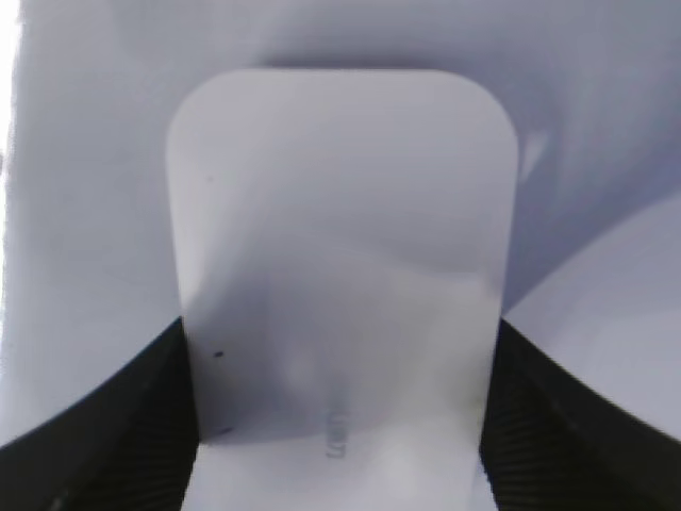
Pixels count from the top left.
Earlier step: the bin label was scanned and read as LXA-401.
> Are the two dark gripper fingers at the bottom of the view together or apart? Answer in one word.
Apart
> Quick one: depth of the point at [342, 266], in mm? Answer in a sentence.
In this image, the depth of the point at [342, 266] is roughly 100 millimetres.
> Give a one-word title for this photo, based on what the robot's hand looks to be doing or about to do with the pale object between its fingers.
Grasping
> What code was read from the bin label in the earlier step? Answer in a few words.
The code was LXA-401
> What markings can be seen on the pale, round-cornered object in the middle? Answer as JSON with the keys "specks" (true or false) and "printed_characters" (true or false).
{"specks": true, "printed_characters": true}
> Next: the surface at [570, 389] or the surface at [26, 191], which is closer to the camera? Answer in a sentence.
Between the surface at [570, 389] and the surface at [26, 191], the one that comes first in depth is the surface at [570, 389].
